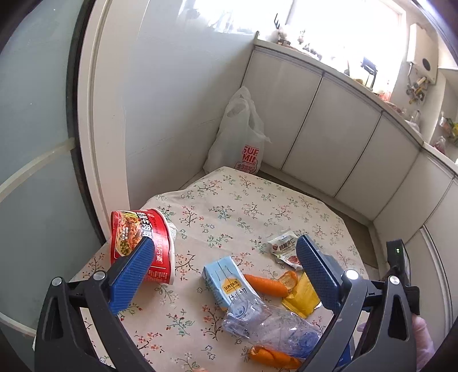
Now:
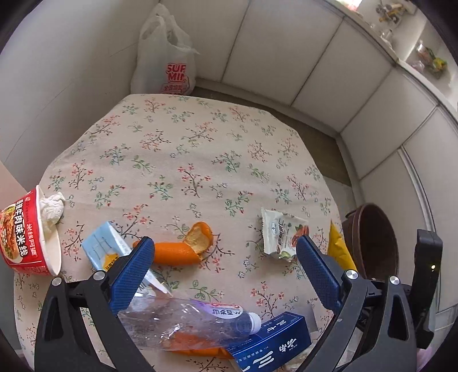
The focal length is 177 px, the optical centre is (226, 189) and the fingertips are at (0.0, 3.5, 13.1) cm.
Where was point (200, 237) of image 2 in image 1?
[289, 281]
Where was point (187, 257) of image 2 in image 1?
[279, 290]
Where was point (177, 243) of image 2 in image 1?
[273, 280]
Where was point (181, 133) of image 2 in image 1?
[269, 210]
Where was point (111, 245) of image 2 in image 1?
[233, 272]
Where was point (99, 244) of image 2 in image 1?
[221, 270]
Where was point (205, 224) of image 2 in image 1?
[293, 273]
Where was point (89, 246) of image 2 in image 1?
[212, 270]
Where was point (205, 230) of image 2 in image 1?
[294, 276]
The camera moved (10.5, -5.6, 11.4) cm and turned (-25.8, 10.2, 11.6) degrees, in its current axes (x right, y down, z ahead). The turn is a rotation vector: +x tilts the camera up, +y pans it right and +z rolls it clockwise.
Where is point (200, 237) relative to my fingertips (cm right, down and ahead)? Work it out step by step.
Same point in image 1: (289, 281)
Lens distortion: too large to triangulate
Depth by eye ≈ 21.8 cm
Right of the camera ≈ -3.2 cm
Down from the camera ≈ 6.1 cm
Offset = (right, down, depth) - fingertips = (-3.2, 6.1, 21.8) - (0.0, 3.5, 13.1) = (-3.2, 2.6, 8.7) cm
Would the fingertips close on that exact spot? no
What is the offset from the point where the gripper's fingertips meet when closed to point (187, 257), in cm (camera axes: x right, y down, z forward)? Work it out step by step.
Same point in image 1: (279, 290)
Lens distortion: too large to triangulate
Depth by eye ≈ 19.6 cm
Right of the camera ≈ -4.6 cm
Down from the camera ≈ 8.1 cm
Offset = (right, down, depth) - fingertips = (-4.6, 8.1, 19.6) - (0.0, 3.5, 13.1) = (-4.6, 4.6, 6.5) cm
Would the fingertips close on that exact spot? no
